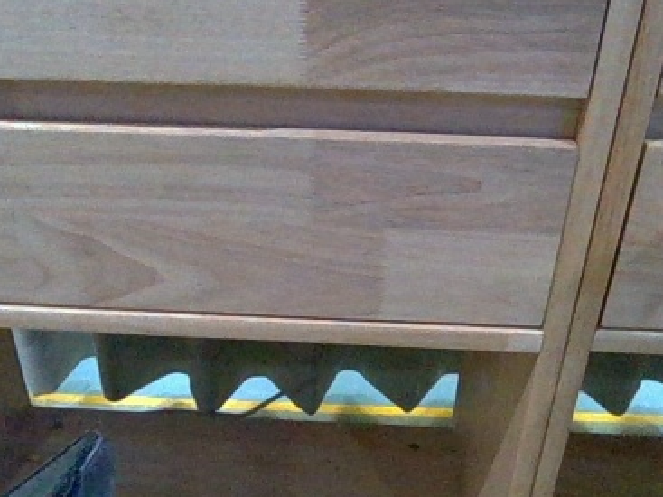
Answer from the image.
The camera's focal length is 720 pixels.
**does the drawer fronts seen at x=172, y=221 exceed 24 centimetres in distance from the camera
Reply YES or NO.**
YES

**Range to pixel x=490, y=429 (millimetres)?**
659 millimetres

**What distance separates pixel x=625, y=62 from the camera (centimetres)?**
40 centimetres

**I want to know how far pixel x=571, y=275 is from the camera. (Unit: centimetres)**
47 centimetres

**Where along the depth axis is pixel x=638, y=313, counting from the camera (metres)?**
0.48 metres

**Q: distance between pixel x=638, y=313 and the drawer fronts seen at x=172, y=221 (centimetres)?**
31 centimetres

